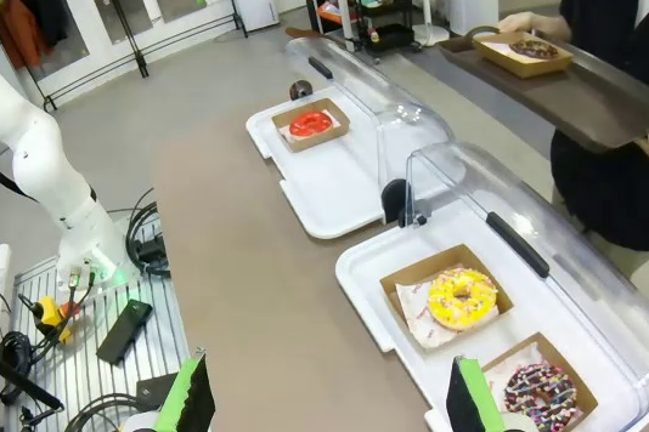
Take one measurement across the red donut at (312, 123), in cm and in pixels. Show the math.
Actual size ≈ 9.2 cm
Opposite edges: (289, 130), (330, 117)
Size in the image = √((330 − 289)² + (130 − 117)²) = 43 px
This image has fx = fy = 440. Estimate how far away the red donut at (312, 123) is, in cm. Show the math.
Depth = focal length × actual size / size in the image = 440 × 9.2 / 43 = 94.1 cm
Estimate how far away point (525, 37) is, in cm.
64.5
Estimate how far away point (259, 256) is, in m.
0.732
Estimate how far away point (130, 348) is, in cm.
83.6
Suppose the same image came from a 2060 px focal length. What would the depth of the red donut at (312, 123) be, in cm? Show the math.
Depth = focal length × actual size / size in the image = 2060 × 9.2 / 43 = 440.7 cm
